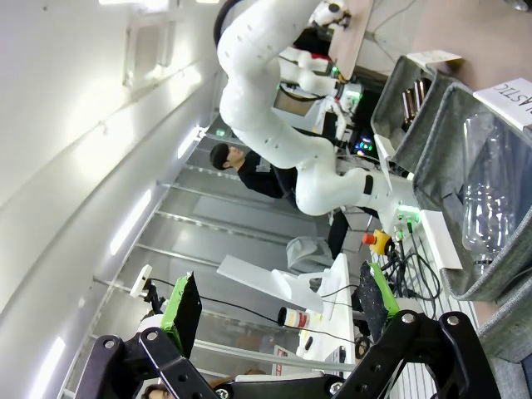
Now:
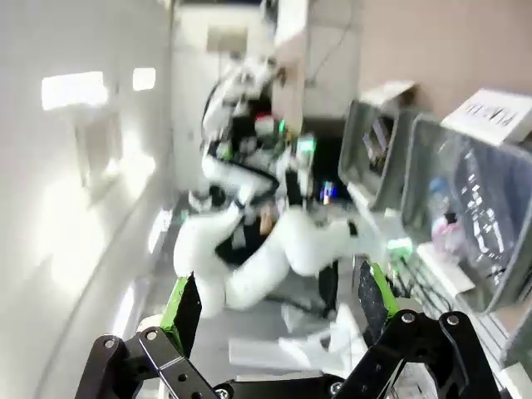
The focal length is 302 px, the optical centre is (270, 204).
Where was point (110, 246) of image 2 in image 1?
[138, 146]
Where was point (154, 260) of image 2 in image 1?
[179, 167]
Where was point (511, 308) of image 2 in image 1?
[487, 303]
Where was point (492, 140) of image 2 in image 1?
[516, 123]
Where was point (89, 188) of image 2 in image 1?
[129, 87]
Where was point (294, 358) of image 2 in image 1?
[279, 287]
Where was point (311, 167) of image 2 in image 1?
[352, 114]
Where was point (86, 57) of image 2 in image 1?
out of view
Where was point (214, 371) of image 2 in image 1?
[207, 287]
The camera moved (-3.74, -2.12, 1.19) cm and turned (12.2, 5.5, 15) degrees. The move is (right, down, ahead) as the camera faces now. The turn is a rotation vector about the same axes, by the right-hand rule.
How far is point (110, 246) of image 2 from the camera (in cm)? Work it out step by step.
Match in image 1: (138, 146)
Lens distortion: too large to triangulate
Estimated depth ≈ 283.3 cm
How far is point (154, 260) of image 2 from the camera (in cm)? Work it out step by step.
Match in image 1: (179, 167)
Lens distortion: too large to triangulate
Estimated depth ≈ 403.4 cm
